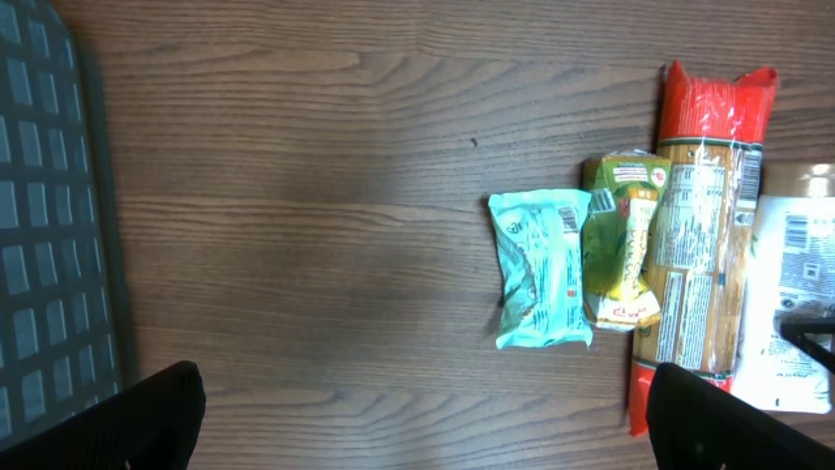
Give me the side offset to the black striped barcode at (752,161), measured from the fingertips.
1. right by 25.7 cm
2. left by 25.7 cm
1.
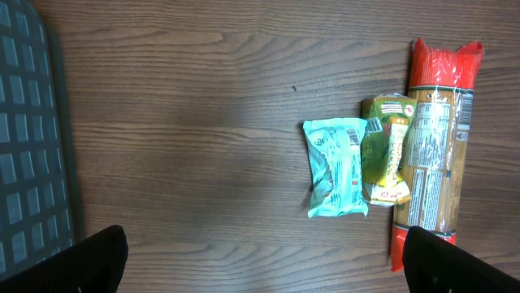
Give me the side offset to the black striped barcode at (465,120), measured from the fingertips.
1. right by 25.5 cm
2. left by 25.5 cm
1.
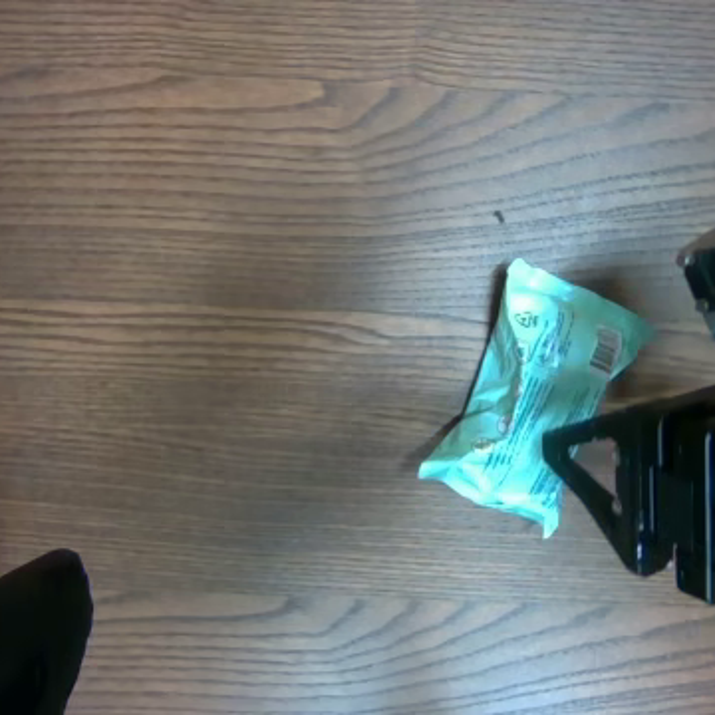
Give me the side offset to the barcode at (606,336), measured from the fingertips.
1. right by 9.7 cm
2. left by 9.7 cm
1.
